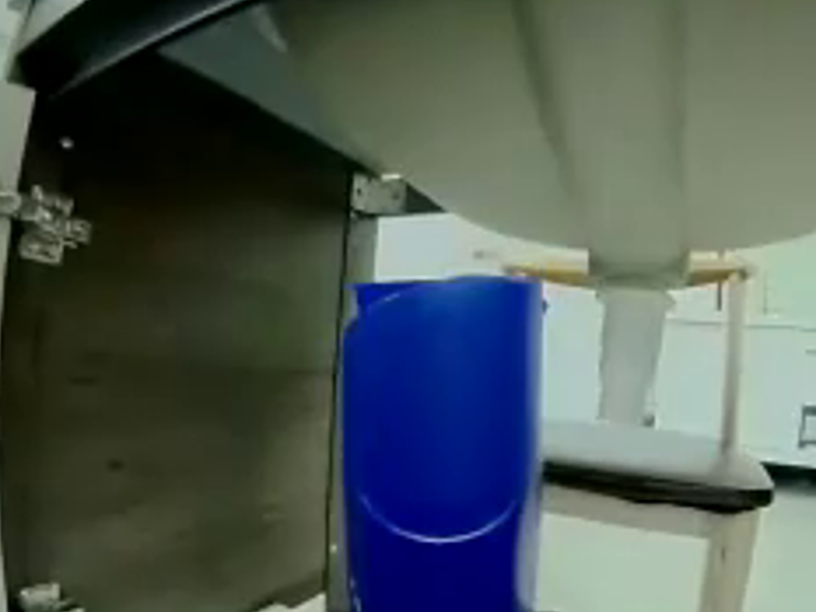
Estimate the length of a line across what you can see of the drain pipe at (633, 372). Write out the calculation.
Physical span ≈ 8.8 cm
Opposite edges: (633, 285), (633, 421)
Span in pixels = 421 - 285 = 136 px
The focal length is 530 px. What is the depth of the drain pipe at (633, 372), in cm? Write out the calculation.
Depth = focal length · physical span / span in pixels = 530 · 8.8 / 136 = 34.3 cm
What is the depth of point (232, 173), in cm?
44.9
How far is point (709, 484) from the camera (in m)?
0.409
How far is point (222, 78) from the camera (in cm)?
40.4
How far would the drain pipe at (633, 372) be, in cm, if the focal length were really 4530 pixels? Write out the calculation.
Depth = focal length · physical span / span in pixels = 4530 · 8.8 / 136 = 293.1 cm
